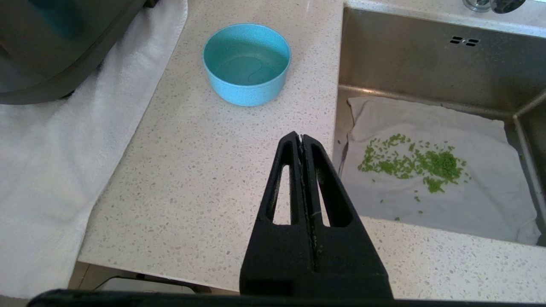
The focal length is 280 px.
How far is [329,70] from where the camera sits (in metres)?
0.403

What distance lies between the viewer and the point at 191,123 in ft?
1.161

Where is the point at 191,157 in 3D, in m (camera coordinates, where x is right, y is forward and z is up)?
(-0.100, 0.332, -0.002)

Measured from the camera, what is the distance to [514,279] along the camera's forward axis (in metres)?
0.289

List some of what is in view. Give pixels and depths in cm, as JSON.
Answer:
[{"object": "empty blue bowl", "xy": [247, 64], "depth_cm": 39.4}]

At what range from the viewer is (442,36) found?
20.60 inches

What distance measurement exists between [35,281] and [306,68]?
0.405 metres

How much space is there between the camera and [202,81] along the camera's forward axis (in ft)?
1.270

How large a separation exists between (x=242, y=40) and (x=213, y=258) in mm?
285

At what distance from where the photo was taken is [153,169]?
1.059 ft

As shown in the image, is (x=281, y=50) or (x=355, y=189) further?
(x=355, y=189)

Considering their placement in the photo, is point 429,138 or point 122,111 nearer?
point 122,111

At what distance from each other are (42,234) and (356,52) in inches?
23.52

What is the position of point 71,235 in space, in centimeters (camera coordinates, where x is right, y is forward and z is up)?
(-21.5, 28.8, -8.4)

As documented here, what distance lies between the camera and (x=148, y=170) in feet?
1.057

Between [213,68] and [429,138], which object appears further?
[429,138]

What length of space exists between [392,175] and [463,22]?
31.2 centimetres

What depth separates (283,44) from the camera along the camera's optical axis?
0.362 meters
